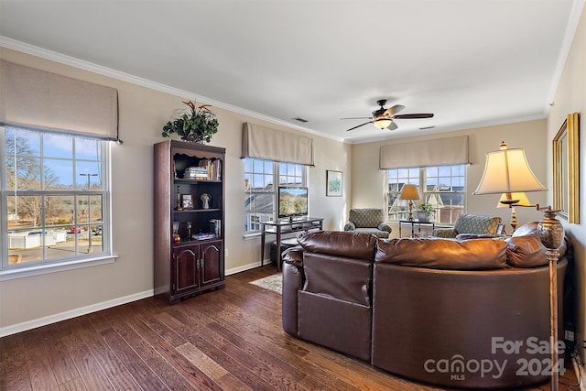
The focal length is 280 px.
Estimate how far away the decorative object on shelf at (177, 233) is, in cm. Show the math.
Opposite edges: (175, 221), (177, 242)
Real size ~ 26.6 cm
Apparent size = sqrt((177 - 175)**2 + (242 - 221)**2) = 21 px
Distance = focal length * real size / apparent size = 280 * 26.6 / 21 = 354.7 cm
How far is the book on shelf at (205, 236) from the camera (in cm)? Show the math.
Opposite edges: (191, 236), (215, 236)
Real size ~ 30.5 cm
Apparent size = 215 - 191 = 24 px
Distance = focal length * real size / apparent size = 280 * 30.5 / 24 = 355.8 cm
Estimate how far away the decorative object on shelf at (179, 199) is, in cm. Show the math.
Opposite edges: (178, 185), (178, 210)
Real size ~ 31.1 cm
Apparent size = 210 - 185 = 25 px
Distance = focal length * real size / apparent size = 280 * 31.1 / 25 = 348.3 cm
